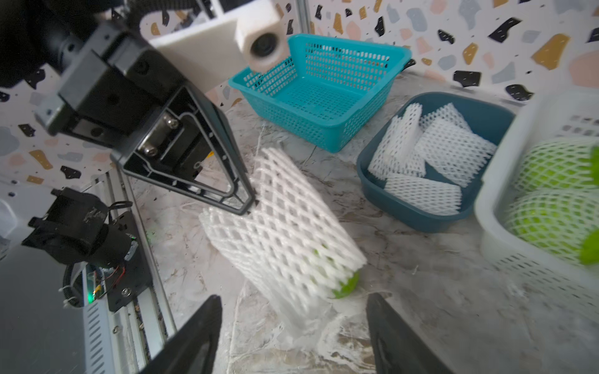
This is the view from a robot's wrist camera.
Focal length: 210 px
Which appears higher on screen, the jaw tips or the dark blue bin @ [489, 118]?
The dark blue bin @ [489, 118]
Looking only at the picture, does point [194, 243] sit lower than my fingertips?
Nope
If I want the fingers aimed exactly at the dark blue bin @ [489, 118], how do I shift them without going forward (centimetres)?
Right: 31.8 cm, then up: 2.5 cm
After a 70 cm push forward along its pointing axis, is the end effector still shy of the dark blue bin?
Nope
